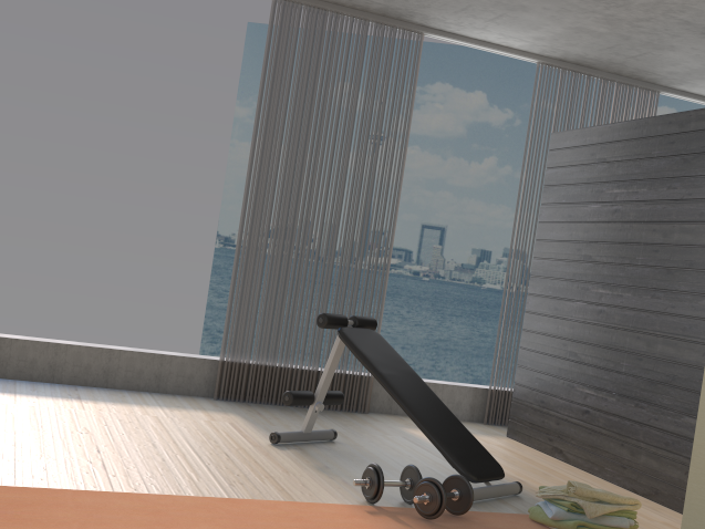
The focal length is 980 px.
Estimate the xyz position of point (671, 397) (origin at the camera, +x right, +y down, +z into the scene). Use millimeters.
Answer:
(1704, 713, 5168)

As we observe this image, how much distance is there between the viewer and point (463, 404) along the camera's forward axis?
7274 millimetres

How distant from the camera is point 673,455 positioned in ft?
16.7

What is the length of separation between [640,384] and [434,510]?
1921mm

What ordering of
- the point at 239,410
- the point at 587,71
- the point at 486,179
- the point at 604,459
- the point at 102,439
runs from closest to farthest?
the point at 102,439, the point at 604,459, the point at 239,410, the point at 587,71, the point at 486,179

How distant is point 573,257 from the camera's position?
6.30 metres

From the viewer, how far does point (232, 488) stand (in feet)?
13.8

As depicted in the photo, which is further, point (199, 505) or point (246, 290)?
point (246, 290)

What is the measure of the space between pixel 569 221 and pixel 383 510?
293 cm

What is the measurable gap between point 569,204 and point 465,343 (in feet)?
97.7

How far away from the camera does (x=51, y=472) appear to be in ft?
13.3

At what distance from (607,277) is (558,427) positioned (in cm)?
103

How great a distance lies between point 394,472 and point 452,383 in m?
2.38

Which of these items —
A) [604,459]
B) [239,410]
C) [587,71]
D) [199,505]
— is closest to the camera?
[199,505]

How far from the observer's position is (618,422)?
5.59m

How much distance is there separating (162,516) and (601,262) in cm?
339

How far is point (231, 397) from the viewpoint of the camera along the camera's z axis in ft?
21.8

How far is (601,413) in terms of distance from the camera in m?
5.76

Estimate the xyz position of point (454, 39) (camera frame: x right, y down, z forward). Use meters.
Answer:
(0.73, -1.60, 7.00)

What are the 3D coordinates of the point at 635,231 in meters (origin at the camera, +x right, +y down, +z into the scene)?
(1.66, -0.19, 5.69)

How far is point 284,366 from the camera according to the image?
677cm

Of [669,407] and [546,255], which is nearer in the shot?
[669,407]

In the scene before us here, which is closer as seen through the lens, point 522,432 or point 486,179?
point 522,432
